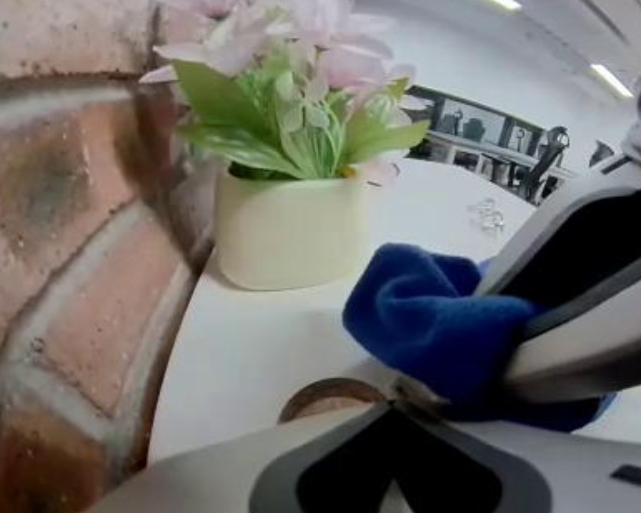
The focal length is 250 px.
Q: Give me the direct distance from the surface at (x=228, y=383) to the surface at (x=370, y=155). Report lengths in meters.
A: about 0.174 meters
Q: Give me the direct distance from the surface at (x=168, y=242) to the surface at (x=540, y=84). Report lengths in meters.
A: about 4.938 meters
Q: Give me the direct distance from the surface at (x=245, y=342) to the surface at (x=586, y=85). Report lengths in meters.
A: about 5.644 meters
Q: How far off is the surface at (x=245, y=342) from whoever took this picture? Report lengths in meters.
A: about 0.149 meters
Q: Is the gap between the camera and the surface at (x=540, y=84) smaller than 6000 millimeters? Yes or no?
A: yes
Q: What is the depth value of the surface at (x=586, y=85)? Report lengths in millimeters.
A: about 2223 millimeters
